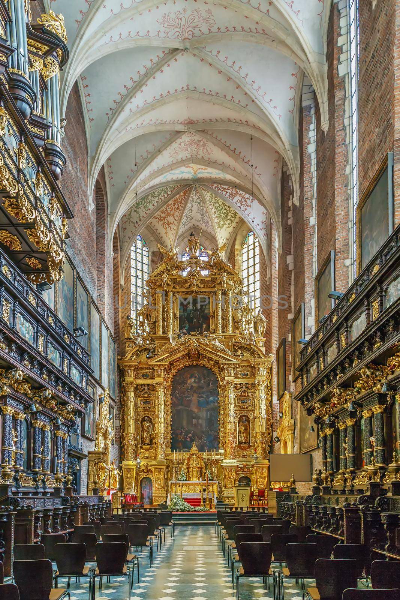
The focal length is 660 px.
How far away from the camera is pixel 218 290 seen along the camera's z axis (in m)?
33.5

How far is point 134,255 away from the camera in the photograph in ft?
122

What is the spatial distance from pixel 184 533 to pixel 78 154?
12.9m

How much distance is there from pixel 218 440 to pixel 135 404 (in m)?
4.45

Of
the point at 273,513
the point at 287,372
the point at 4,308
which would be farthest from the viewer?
the point at 287,372

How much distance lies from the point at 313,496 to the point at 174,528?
31.1 ft

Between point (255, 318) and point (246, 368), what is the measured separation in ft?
8.17

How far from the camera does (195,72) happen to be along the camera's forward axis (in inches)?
931

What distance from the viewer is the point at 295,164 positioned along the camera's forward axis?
924 inches

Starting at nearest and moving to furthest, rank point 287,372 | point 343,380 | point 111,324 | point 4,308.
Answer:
point 4,308 → point 343,380 → point 287,372 → point 111,324

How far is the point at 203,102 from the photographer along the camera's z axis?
25.4 metres

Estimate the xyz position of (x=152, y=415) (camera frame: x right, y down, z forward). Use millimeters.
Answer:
(-2345, 5632, 32406)

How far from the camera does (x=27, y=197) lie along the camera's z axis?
997 centimetres

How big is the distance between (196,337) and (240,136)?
10020 mm

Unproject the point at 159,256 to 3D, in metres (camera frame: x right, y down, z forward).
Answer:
(-2.36, -2.50, 38.34)

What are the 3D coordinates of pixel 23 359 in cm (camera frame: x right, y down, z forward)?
(-343, 116, 1288)

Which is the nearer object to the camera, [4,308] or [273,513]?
[4,308]

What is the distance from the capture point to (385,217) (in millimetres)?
11898

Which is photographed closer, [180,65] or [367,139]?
[367,139]

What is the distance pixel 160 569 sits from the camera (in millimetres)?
11781

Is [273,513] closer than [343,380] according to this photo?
No

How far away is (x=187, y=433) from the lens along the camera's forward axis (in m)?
32.2

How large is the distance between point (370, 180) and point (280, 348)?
1620 cm
